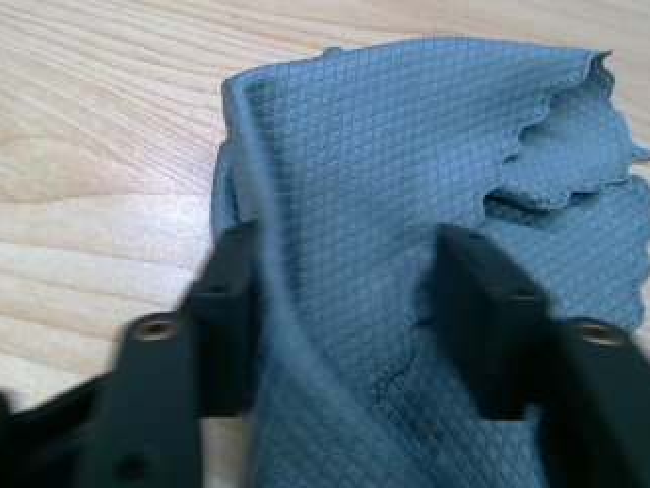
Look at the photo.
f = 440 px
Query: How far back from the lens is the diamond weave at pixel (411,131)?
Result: 114 millimetres
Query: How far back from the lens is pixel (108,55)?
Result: 148 millimetres
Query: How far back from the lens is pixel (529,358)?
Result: 71 millimetres
